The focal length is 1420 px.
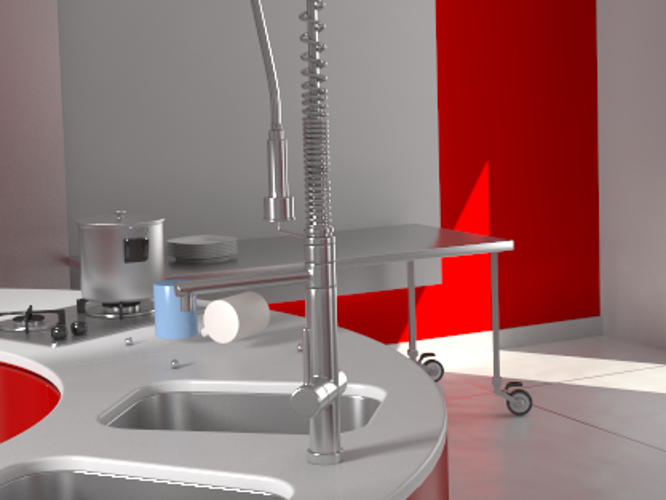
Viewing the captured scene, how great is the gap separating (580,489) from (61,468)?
296cm

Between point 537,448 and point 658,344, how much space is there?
5.87ft

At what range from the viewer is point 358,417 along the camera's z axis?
2.33m

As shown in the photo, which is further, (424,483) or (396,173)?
(396,173)

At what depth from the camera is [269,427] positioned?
236 centimetres

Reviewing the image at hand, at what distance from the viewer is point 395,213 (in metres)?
6.08

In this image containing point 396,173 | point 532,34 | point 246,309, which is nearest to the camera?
point 246,309

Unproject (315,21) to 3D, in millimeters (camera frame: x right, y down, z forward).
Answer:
(-22, -293, 1804)

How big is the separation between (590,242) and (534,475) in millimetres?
2393

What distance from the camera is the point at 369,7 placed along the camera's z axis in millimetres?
5911

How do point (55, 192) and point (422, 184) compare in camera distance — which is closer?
point (55, 192)

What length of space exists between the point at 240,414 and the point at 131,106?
10.7ft

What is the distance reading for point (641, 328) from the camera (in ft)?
22.3

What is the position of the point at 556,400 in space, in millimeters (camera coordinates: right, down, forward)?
(895, 600, 5775)

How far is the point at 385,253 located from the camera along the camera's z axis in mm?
5207

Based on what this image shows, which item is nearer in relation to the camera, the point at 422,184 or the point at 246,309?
the point at 246,309

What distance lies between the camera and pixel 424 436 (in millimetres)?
2000

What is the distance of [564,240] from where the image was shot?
6894mm

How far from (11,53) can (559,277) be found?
300 centimetres

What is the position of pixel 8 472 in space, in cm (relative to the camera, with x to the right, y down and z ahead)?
(-44, 30, 190)

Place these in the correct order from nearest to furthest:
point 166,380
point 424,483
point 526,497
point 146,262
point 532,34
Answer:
point 424,483, point 166,380, point 146,262, point 526,497, point 532,34

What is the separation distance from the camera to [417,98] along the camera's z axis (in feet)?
19.9

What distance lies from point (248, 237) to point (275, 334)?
3.03 meters
